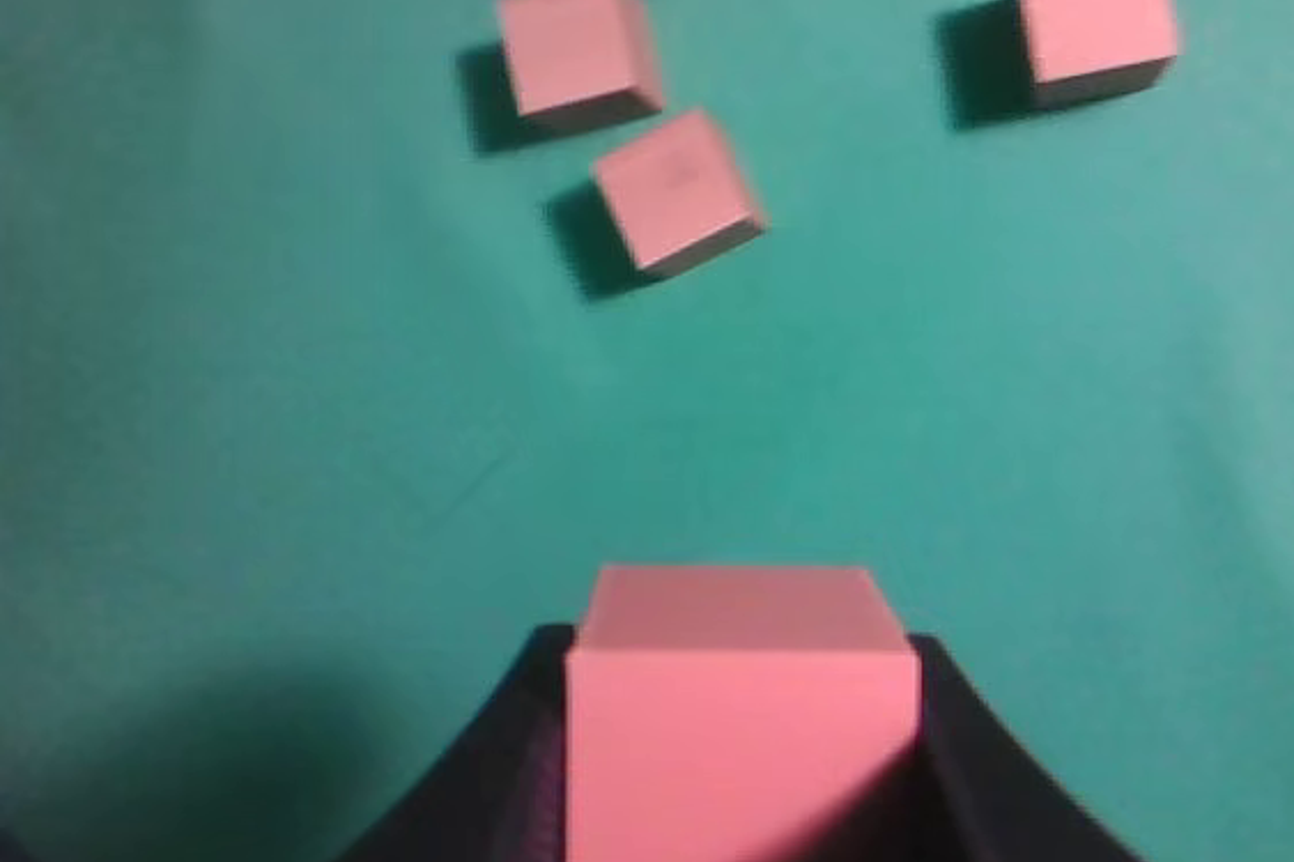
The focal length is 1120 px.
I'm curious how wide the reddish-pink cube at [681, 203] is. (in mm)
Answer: 32mm
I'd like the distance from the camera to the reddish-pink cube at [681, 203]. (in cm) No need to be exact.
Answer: 27cm
